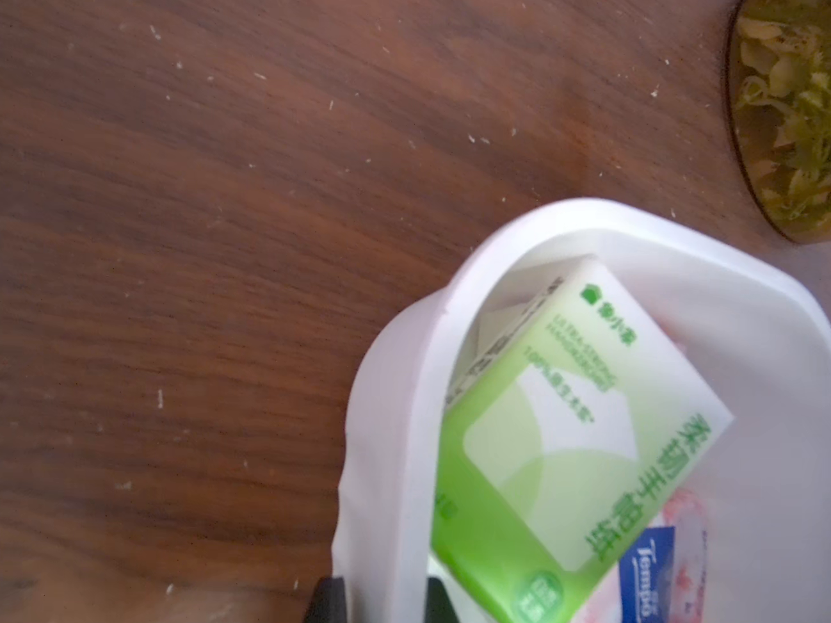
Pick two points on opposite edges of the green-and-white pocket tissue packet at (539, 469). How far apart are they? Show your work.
True size ≈ 7.0 cm
Edges: (451, 572), (661, 329)
Size in pixels = √((661 − 451)² + (572 − 329)²) = 321 px
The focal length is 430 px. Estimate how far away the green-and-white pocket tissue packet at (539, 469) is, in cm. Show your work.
Depth = focal length × true size / size in pixels = 430 × 7.0 / 321 = 9.4 cm
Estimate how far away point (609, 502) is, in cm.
9.7
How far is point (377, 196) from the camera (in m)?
0.139
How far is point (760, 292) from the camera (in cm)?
12.5
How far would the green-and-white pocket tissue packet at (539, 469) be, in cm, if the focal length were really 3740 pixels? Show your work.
Depth = focal length × true size / size in pixels = 3740 × 7.0 / 321 = 81.6 cm
